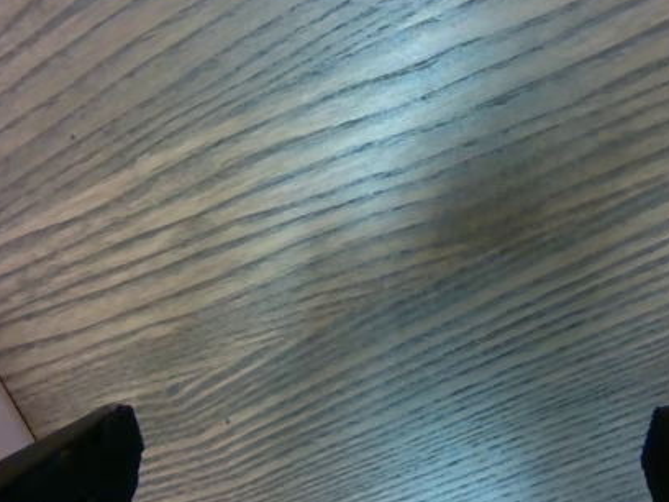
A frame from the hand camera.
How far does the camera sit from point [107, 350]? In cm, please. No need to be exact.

19 centimetres

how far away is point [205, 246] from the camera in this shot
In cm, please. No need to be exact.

18 centimetres

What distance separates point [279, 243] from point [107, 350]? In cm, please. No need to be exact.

7 centimetres

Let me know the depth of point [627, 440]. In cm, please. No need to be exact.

16 centimetres

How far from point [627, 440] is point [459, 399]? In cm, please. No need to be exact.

5 centimetres

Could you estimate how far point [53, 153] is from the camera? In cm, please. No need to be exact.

18 centimetres

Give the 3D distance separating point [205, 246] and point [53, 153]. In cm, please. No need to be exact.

6 centimetres

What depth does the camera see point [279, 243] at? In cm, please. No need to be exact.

17 centimetres

